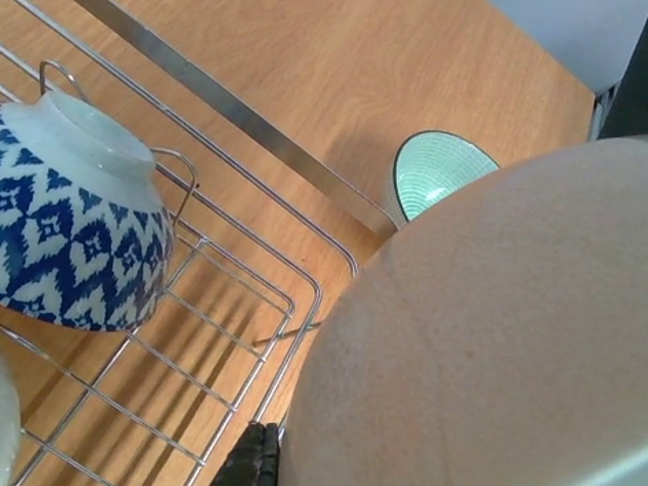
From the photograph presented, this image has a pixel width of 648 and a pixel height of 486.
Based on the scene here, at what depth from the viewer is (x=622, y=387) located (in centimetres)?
5.3

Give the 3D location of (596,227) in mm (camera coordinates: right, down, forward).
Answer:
(34, -2, 68)

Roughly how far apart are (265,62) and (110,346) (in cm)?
24.7

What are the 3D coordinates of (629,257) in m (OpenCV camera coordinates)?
(0.035, 0.002, 0.063)

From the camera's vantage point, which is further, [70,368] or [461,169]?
[461,169]

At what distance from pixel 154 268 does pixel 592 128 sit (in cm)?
56.1

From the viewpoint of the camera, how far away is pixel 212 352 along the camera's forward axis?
29.8cm

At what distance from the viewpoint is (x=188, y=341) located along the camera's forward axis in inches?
11.59

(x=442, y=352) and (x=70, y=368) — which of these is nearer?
(x=442, y=352)

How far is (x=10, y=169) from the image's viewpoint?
0.176 meters

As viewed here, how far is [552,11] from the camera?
2.143ft

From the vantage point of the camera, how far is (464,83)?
52.9 centimetres

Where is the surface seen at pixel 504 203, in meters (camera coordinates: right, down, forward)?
(0.026, -0.006, 0.079)

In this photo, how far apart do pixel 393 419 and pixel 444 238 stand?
0.029 metres

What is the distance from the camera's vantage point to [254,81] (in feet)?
1.311

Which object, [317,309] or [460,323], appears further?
[317,309]

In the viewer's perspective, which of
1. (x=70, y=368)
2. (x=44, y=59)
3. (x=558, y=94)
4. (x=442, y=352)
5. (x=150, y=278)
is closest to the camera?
(x=442, y=352)

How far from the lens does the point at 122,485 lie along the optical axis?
0.249 m

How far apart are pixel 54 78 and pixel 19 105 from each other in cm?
13.8

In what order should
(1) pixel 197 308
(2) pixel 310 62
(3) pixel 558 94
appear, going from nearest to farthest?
(1) pixel 197 308, (2) pixel 310 62, (3) pixel 558 94

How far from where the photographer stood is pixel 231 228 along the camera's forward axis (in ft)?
1.110

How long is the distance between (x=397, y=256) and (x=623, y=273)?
3.2cm

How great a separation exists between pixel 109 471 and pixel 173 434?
3.5cm
